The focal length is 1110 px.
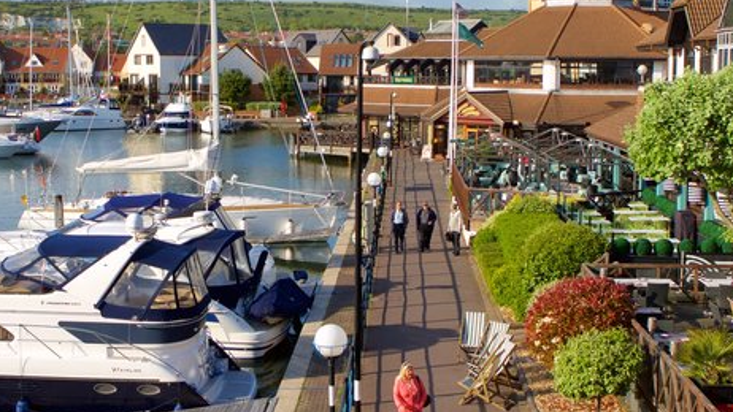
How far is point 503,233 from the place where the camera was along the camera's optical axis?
2437 centimetres

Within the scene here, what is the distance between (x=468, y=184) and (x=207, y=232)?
18.9 metres

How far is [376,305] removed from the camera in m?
25.2

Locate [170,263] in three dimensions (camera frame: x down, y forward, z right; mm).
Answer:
(1044, 19919, -3534)

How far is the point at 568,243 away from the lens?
70.6ft

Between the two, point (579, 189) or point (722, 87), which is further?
point (579, 189)

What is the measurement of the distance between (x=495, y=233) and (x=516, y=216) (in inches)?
49.7

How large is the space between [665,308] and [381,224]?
20216 mm

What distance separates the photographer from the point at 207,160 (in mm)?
39645

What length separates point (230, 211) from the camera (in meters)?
38.7

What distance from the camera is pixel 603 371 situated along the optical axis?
48.8 ft

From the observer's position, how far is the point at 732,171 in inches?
746

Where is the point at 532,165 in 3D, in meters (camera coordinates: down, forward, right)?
(-1.43, 39.61, 5.85)

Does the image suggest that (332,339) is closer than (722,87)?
Yes

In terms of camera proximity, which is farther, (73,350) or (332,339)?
(73,350)

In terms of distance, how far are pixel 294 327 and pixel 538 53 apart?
34.0m

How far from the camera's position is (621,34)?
189 feet

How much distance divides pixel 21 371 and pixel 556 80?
4227 cm

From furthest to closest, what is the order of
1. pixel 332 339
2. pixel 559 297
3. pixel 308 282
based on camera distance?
pixel 308 282, pixel 559 297, pixel 332 339

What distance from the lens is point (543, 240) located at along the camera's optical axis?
21.7m

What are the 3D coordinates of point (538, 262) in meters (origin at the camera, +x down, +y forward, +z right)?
(1.08, 21.47, 3.29)

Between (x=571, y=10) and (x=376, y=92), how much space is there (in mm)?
19697

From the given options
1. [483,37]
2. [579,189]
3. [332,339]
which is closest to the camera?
[332,339]
